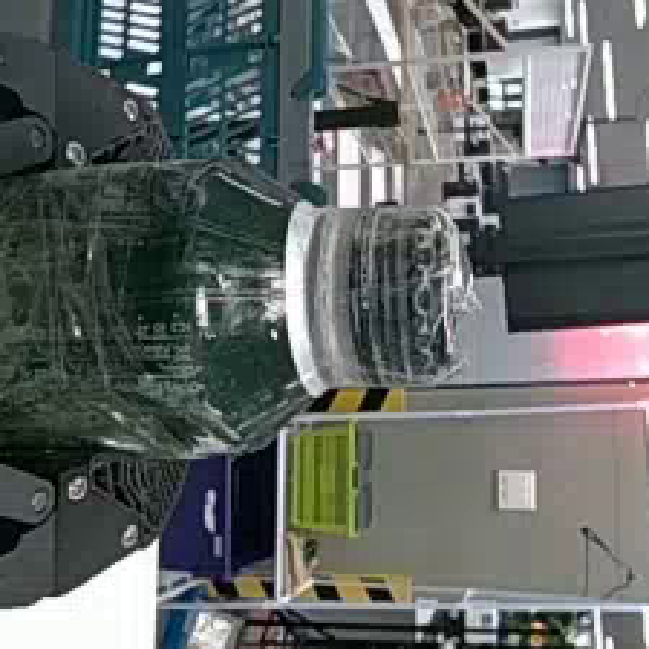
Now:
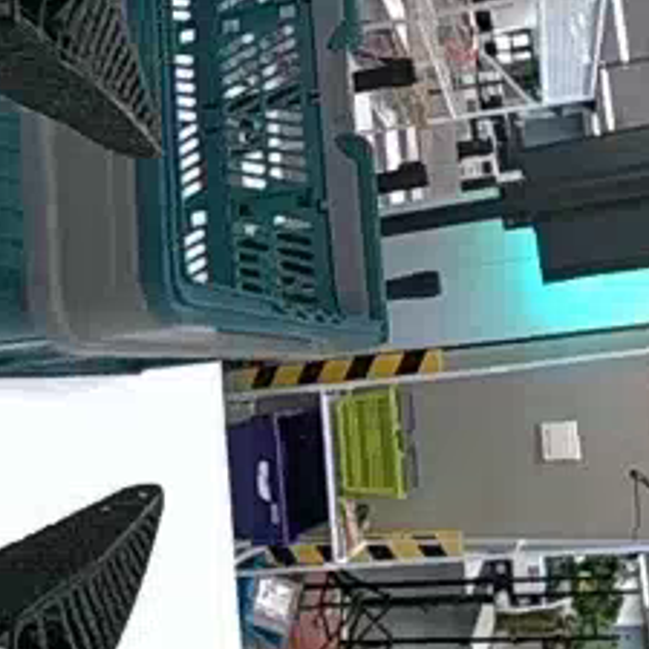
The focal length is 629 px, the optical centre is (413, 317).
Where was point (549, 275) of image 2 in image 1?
[515, 325]
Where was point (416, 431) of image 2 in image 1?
[373, 469]
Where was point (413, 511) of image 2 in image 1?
[364, 552]
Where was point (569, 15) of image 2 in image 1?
[556, 72]
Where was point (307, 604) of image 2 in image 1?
[247, 640]
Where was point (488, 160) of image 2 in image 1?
[473, 201]
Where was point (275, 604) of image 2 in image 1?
[211, 639]
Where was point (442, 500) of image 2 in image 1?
[394, 543]
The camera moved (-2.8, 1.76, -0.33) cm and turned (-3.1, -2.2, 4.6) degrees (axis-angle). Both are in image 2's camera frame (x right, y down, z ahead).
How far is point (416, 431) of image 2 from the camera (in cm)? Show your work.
Same point in image 1: (373, 469)
Lens distortion: small
With the camera's turn undone = (373, 469) rotated by (3.1, 2.2, -4.6) degrees = (408, 435)
Disparity in x = 408 - 416 = -8 px, too small to triangulate
Depth ≈ 220.8 cm
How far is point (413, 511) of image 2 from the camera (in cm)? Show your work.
Same point in image 1: (364, 552)
Lens distortion: small
With the camera's turn undone = (364, 552) rotated by (3.1, 2.2, -4.6) degrees = (406, 516)
Disparity in x = 406 - 413 = -7 px, too small to triangulate
Depth ≈ 218.6 cm
